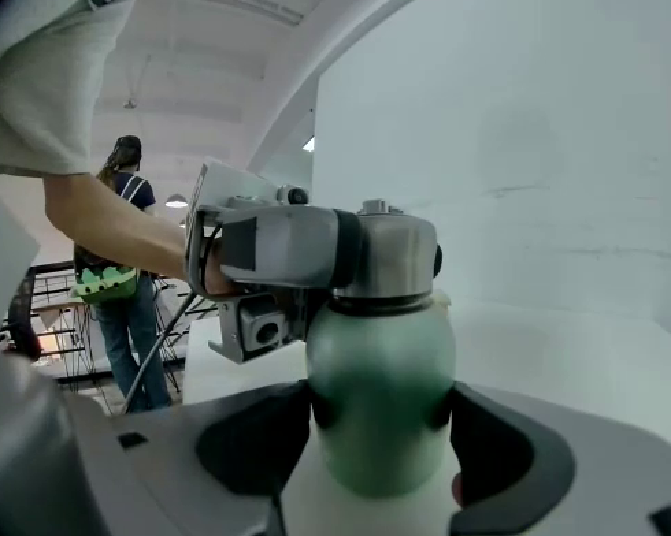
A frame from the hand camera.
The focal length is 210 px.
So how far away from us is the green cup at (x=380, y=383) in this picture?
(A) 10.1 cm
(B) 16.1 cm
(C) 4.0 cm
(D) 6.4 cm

(D) 6.4 cm

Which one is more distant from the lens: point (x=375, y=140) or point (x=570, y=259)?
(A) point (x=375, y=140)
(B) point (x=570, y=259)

(A) point (x=375, y=140)

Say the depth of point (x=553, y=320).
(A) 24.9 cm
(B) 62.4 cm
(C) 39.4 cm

(A) 24.9 cm

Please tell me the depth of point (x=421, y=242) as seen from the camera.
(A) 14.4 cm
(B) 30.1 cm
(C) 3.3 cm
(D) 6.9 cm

(D) 6.9 cm

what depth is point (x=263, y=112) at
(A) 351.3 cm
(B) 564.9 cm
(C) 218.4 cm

(C) 218.4 cm

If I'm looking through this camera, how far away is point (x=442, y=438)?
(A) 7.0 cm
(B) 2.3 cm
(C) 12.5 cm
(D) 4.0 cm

(A) 7.0 cm

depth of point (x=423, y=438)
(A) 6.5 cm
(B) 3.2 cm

(A) 6.5 cm

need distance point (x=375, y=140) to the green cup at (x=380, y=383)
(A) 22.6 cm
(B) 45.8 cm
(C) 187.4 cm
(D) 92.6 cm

(D) 92.6 cm

